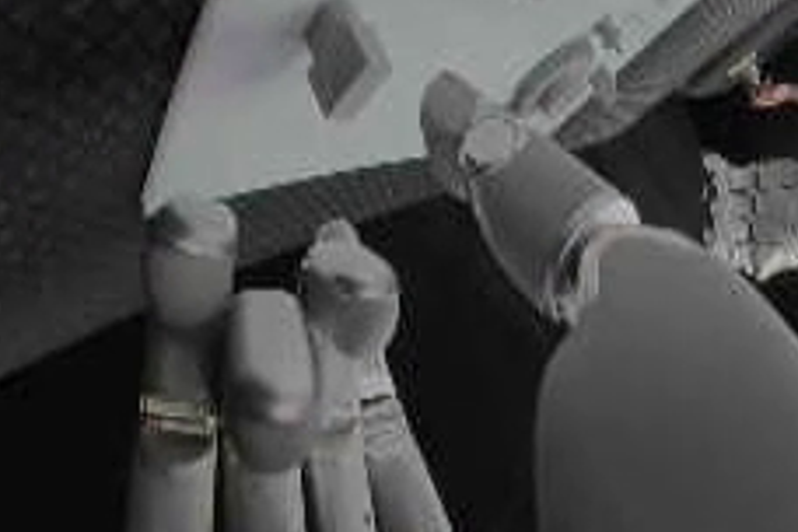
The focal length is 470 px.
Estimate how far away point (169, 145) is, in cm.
13.8
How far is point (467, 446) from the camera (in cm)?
68.9
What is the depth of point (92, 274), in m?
0.16
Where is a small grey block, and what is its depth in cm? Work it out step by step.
Location: (351, 64)
Endpoints: (319, 13), (365, 104)
Size in pixels = √((365 − 319)² + (104 − 13)²) = 102 px
True size ≈ 2.7 cm
Depth = focal length × true size ÷ size in pixels = 470 × 2.7 ÷ 102 = 12.4 cm
